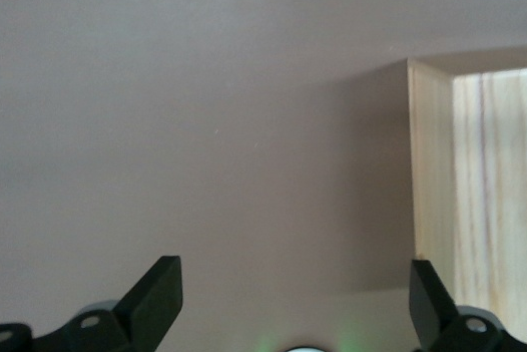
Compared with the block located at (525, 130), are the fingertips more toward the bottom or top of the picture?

bottom

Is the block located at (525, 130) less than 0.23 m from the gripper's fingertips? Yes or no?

no

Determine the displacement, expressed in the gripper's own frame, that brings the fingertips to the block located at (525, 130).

0.224 m right / 0.046 m up / 0.245 m forward

